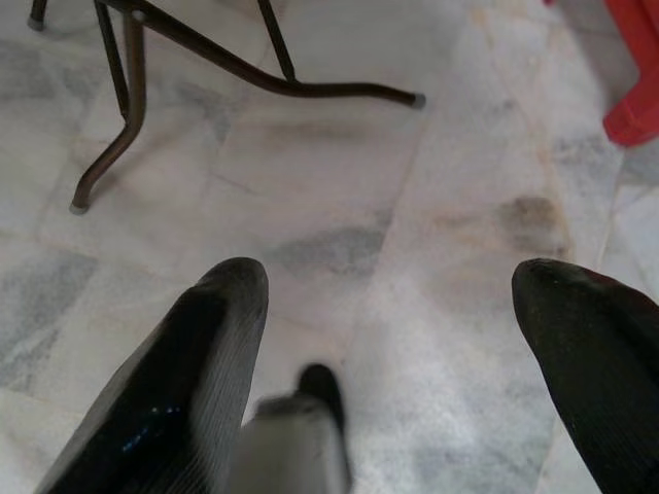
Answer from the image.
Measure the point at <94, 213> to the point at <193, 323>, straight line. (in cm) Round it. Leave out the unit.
79

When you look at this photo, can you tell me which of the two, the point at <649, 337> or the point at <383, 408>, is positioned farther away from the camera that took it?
point at <383, 408>

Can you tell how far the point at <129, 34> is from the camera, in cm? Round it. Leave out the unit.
44

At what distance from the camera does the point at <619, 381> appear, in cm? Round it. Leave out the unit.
6

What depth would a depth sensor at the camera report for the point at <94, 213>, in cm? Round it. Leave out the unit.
74

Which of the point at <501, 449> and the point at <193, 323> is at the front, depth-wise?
point at <193, 323>

